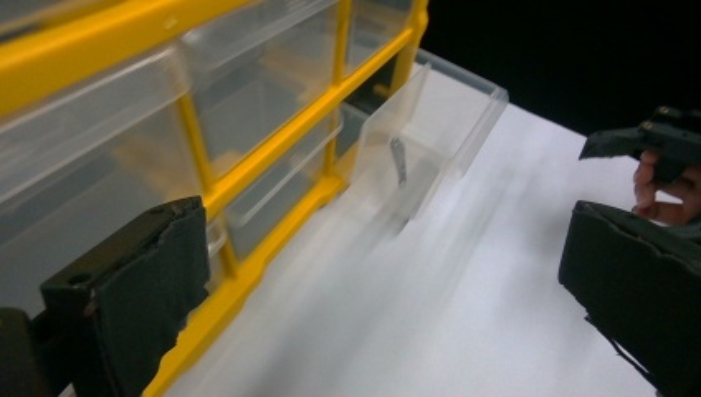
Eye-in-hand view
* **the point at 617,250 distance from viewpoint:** 73 mm
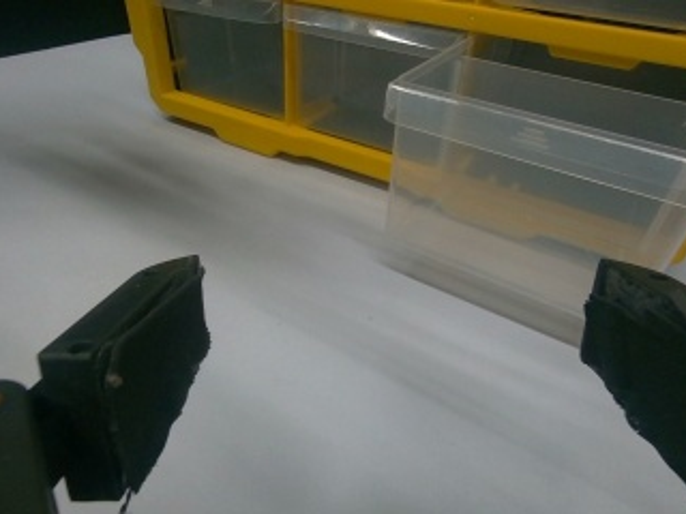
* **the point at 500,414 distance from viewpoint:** 183 mm
